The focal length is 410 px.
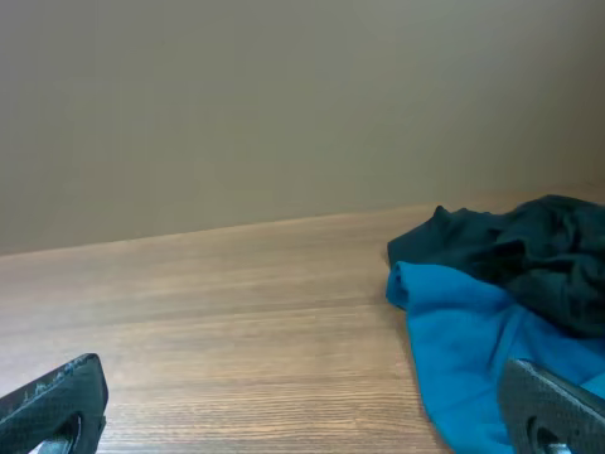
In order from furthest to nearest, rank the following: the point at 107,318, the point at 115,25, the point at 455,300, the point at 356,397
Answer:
the point at 115,25 → the point at 107,318 → the point at 455,300 → the point at 356,397

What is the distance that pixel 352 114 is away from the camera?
562mm

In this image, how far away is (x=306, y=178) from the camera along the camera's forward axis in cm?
61.1

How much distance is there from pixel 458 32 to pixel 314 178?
0.27 m

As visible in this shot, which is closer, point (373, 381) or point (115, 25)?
point (373, 381)

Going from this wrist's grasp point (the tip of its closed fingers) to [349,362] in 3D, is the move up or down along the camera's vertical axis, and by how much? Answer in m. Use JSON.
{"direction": "down", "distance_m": 0.082}

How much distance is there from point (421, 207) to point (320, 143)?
0.17 metres

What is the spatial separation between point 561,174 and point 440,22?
0.28 m

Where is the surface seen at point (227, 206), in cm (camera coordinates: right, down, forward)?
(-11.7, -3.3, 64.4)

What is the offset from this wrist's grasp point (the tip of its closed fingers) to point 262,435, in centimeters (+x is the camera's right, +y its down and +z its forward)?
(-3.1, 11.9, 20.5)

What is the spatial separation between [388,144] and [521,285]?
0.31 metres

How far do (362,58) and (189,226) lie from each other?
14.43 inches

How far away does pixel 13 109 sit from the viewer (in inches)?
23.56

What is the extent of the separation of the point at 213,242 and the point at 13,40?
38.1cm

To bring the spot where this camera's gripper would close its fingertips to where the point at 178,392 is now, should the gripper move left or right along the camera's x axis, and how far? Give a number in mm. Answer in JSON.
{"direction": "left", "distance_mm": 109}

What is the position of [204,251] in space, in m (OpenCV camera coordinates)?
(-0.141, 0.036, 0.595)

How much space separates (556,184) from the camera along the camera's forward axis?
58.0cm

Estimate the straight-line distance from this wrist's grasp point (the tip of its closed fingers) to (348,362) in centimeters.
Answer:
27.1

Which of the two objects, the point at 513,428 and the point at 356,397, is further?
the point at 356,397

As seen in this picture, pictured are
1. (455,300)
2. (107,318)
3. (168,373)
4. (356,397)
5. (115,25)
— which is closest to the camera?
(356,397)

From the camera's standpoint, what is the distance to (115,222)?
67.4 cm

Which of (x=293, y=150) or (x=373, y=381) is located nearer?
(x=373, y=381)

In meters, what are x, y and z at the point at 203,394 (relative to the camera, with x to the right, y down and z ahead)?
(-0.084, 0.142, 0.348)

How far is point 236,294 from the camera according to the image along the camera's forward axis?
479mm

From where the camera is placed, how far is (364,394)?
0.32 m

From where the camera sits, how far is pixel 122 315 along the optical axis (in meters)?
0.48

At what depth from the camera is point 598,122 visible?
0.54 meters
